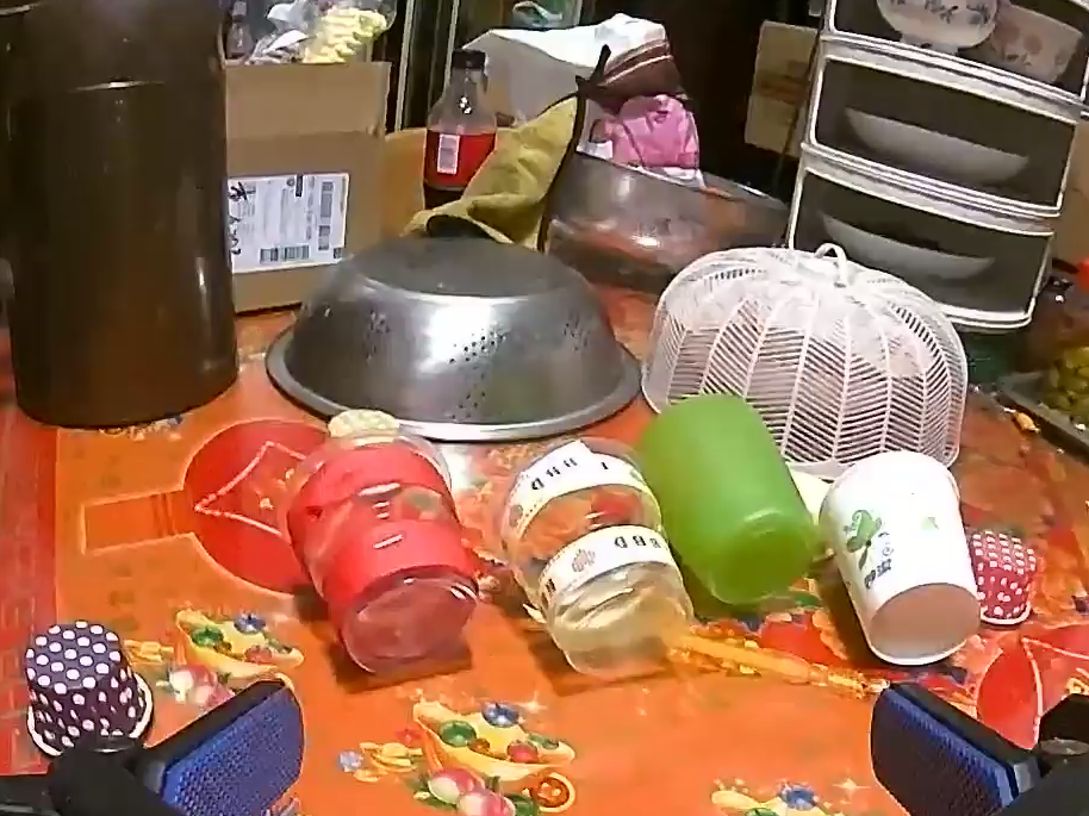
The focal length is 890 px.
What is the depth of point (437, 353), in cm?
51.4
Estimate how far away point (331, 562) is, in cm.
31.2
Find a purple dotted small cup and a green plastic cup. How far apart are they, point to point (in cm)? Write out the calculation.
Purple dotted small cup: pixel (81, 689), depth ~ 25.7 cm
Green plastic cup: pixel (727, 509), depth ~ 37.4 cm
Difference across the image ~ 23.5 cm
Depth difference = 37.4 - 25.7 = 11.7 cm
Total distance = sqrt(difference across the image**2 + depth difference**2) = sqrt(23.5**2 + 11.7**2) = 26.3 cm
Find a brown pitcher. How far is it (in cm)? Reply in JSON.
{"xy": [107, 201], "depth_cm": 42.6}
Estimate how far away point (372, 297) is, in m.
0.529
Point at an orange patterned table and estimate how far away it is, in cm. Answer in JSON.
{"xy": [610, 773], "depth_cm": 30.5}
